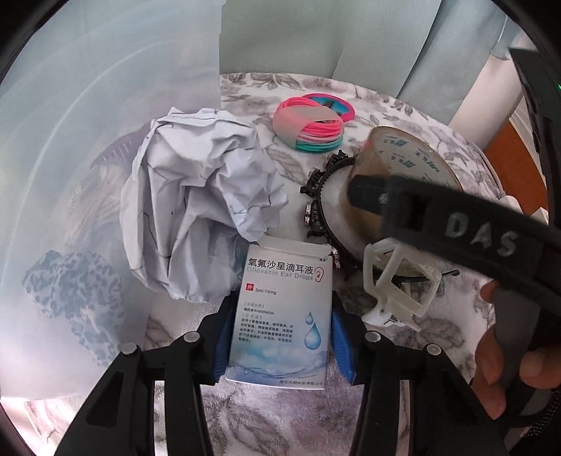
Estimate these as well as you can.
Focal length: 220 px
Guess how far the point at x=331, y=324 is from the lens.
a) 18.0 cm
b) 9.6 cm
b

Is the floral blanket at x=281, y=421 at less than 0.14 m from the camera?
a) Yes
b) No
a

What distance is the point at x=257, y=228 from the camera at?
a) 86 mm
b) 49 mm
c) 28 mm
a

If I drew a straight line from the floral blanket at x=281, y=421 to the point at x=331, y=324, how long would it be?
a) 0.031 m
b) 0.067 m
b

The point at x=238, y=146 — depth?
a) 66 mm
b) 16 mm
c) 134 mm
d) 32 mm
a

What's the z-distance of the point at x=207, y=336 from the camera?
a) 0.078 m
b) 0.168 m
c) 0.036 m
a

